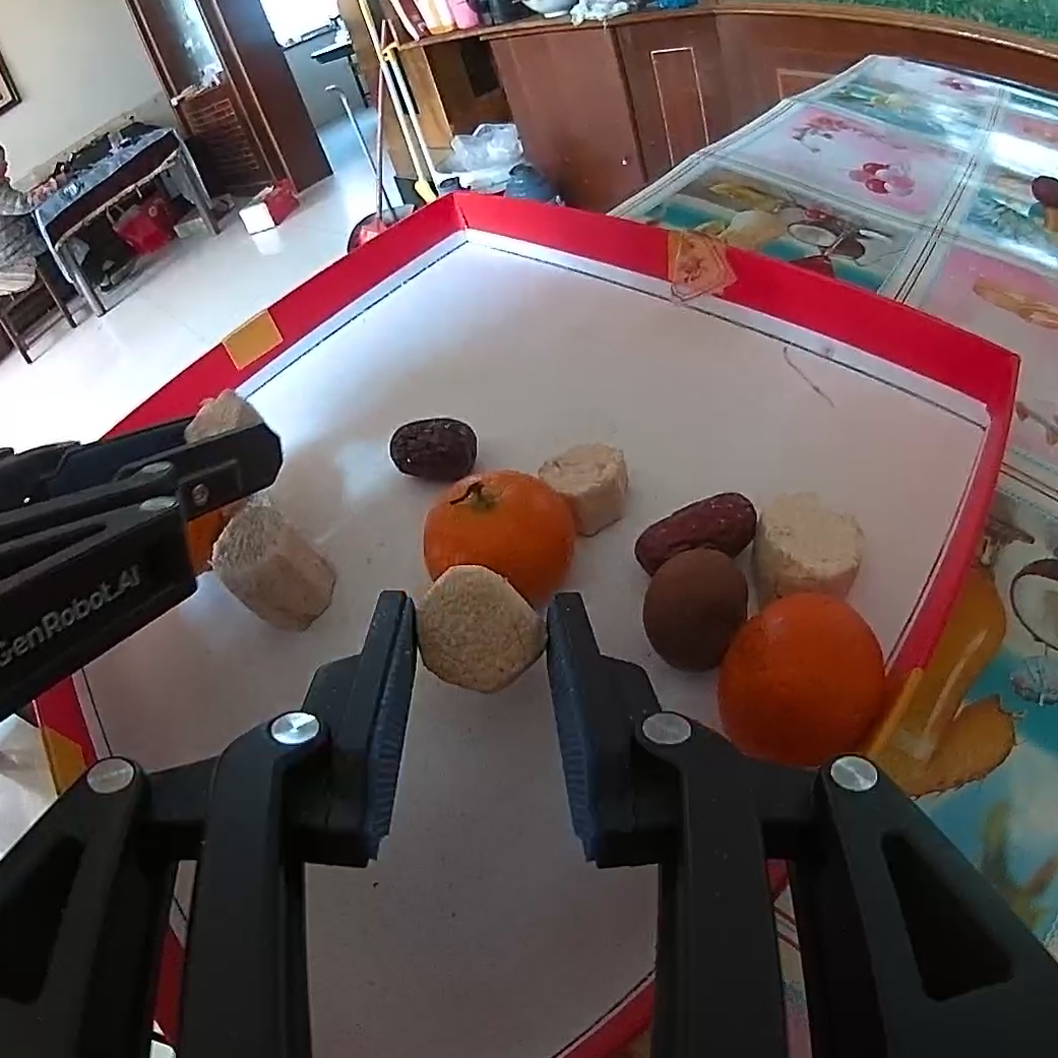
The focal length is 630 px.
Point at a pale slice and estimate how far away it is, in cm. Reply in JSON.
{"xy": [590, 473], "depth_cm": 15.8}
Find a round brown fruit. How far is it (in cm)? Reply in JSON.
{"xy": [698, 593], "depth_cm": 11.9}
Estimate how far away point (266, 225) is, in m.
2.94
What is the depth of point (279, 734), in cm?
7.5
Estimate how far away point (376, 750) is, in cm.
7.7
